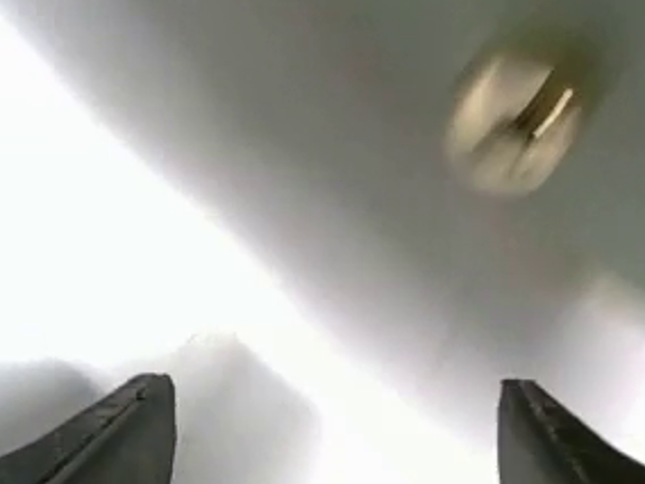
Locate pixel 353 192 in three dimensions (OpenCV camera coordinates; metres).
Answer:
(0.007, -0.011, 0.198)

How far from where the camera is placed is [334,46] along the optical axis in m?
0.195

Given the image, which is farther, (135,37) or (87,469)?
(135,37)

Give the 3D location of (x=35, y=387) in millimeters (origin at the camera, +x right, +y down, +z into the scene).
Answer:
(-52, 26, 162)

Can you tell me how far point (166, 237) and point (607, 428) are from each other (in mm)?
140

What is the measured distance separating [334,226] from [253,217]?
0.066 feet

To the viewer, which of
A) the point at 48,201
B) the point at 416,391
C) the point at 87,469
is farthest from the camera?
the point at 416,391

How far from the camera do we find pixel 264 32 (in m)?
0.186

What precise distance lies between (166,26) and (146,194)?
0.107ft

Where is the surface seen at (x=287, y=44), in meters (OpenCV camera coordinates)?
(-0.007, -0.041, 0.189)

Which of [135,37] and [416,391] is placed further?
[416,391]

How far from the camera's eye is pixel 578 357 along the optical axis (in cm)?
23.7

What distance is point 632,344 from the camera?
0.816ft

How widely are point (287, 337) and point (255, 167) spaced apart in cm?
3.6

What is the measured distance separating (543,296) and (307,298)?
72mm

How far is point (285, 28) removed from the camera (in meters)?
0.189

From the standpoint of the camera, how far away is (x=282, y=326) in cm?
18.9

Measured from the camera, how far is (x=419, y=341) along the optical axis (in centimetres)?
20.9

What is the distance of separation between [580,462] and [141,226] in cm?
10.1

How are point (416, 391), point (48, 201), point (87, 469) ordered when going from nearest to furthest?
point (87, 469) → point (48, 201) → point (416, 391)

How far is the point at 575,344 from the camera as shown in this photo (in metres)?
0.237

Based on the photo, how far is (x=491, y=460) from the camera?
0.221m
